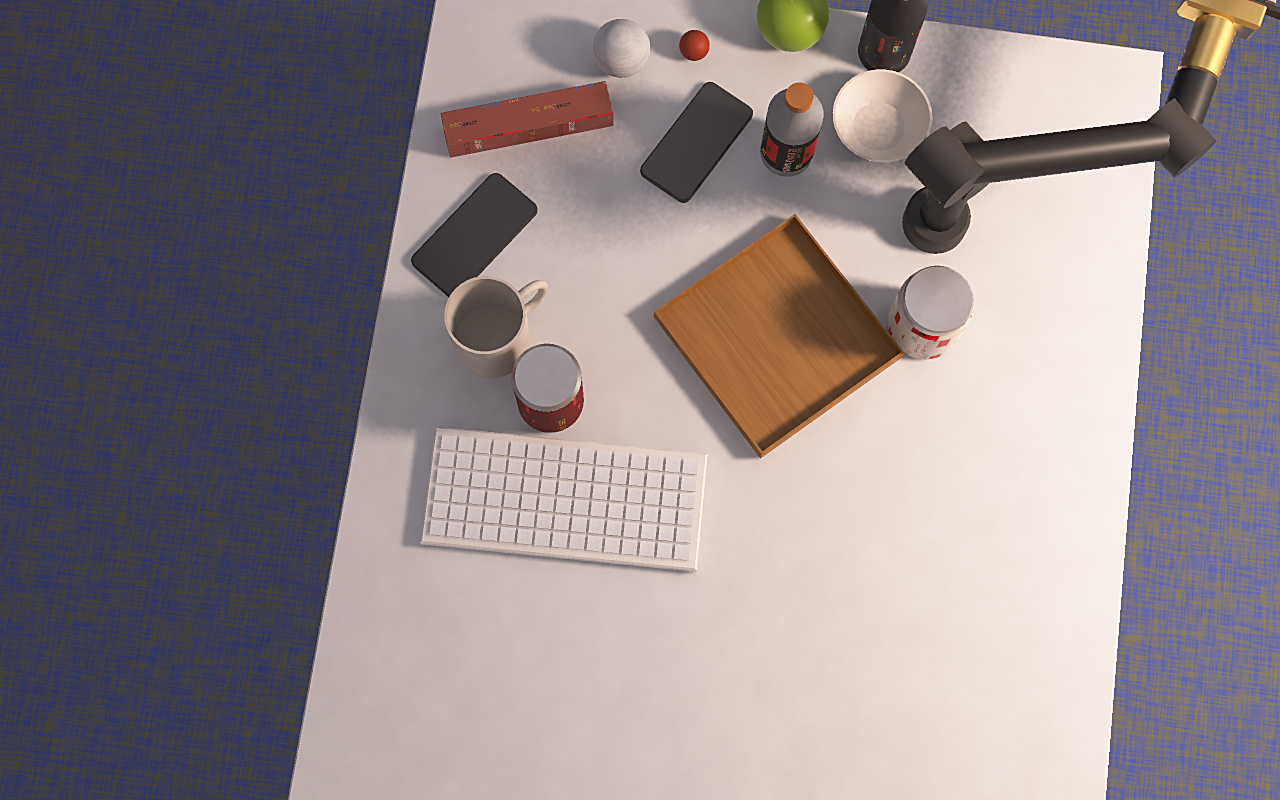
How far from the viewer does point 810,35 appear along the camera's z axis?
2.042 metres

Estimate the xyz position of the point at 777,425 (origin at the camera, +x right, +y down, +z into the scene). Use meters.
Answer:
(0.152, 0.028, 1.987)

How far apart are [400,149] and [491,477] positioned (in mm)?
946

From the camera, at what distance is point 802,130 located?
194.3 cm

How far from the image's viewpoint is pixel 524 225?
6.683 ft

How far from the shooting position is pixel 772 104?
1.954m

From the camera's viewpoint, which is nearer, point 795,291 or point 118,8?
point 795,291

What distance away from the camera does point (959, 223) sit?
79.18 inches

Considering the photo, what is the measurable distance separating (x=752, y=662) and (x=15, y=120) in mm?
1539

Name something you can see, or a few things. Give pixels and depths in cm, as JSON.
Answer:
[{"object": "bowl", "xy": [882, 115], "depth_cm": 207.5}, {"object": "keyboard", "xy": [564, 499], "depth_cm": 195.1}]

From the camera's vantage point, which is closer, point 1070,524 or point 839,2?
point 1070,524

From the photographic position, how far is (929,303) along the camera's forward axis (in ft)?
6.292

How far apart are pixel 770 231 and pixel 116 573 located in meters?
1.157

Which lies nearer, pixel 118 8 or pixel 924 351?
pixel 924 351

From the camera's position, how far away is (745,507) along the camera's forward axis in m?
1.968

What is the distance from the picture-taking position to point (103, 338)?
8.780ft

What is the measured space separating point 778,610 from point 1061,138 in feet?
1.899

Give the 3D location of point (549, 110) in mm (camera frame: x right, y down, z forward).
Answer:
(-103, -329, 2038)
